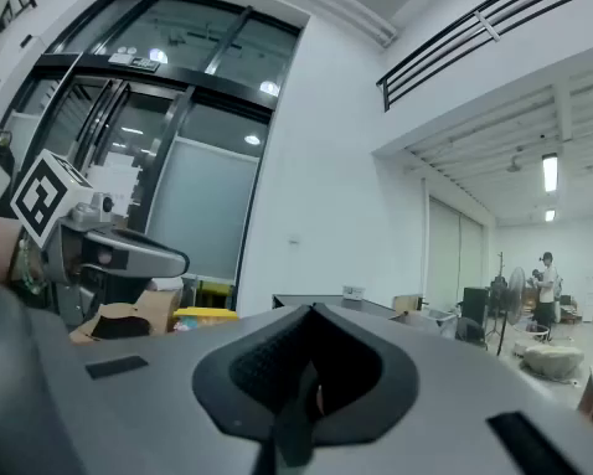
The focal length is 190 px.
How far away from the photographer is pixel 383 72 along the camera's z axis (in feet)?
7.377

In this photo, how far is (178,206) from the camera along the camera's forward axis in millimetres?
1605

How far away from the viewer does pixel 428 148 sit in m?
1.979

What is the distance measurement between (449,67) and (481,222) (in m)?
4.710

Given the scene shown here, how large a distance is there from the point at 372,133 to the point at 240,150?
162.6cm

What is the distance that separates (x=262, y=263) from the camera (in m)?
1.535

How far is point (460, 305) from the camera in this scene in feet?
10.386

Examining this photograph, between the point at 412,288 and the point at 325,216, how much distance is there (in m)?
1.661

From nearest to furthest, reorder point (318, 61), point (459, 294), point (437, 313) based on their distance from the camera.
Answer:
point (318, 61) → point (437, 313) → point (459, 294)

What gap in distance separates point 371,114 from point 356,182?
1117 millimetres

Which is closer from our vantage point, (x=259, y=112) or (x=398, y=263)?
(x=259, y=112)

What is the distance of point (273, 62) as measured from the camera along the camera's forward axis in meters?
1.983

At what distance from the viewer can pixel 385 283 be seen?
2.039 metres

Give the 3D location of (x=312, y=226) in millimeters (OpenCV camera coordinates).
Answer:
(142, -102, 1706)

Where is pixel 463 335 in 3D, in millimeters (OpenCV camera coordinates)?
(2361, 1530, 1973)

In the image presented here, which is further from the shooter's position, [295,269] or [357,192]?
[357,192]

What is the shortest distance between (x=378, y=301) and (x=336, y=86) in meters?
2.709

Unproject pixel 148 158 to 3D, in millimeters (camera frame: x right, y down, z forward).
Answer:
(-1415, -695, 1436)

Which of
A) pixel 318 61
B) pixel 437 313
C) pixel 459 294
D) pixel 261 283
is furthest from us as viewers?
pixel 459 294

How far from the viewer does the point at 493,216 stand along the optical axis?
3.778m

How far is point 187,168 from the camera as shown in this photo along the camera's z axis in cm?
162.8

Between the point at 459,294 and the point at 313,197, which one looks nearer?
the point at 313,197

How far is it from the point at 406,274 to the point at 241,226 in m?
2.100
